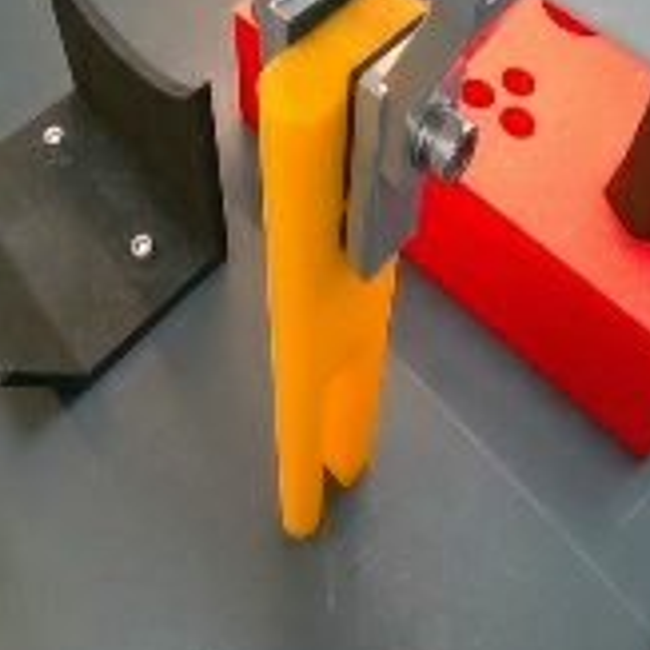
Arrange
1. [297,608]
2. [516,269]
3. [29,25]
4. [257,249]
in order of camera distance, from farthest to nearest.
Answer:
1. [29,25]
2. [257,249]
3. [516,269]
4. [297,608]

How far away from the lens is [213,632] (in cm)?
21.8

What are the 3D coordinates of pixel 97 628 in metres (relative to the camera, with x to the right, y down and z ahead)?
(-0.081, 0.081, 0.217)

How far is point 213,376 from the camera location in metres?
0.263

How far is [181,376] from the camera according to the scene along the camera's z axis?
0.263m

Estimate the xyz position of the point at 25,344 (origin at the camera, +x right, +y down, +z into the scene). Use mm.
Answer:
(-117, 6, 239)

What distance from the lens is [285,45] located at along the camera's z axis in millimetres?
120

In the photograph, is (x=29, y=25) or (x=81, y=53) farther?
(x=29, y=25)

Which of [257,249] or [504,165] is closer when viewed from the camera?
[504,165]

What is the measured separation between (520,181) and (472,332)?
5.5cm

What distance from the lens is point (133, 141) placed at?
0.979 ft

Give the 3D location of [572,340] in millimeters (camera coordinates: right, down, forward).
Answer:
(97, 5, 248)

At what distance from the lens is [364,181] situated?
12.3cm

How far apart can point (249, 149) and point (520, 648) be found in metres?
0.214

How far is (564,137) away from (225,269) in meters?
0.153

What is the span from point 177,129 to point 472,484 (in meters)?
0.160

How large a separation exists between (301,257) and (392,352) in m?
0.139

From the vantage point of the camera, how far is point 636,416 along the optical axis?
243mm

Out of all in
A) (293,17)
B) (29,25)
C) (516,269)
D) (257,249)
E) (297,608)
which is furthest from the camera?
(29,25)

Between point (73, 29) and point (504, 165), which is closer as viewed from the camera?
point (504, 165)

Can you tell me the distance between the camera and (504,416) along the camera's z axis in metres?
0.260

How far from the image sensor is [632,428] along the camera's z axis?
0.813 ft

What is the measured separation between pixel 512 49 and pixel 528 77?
0.046 feet
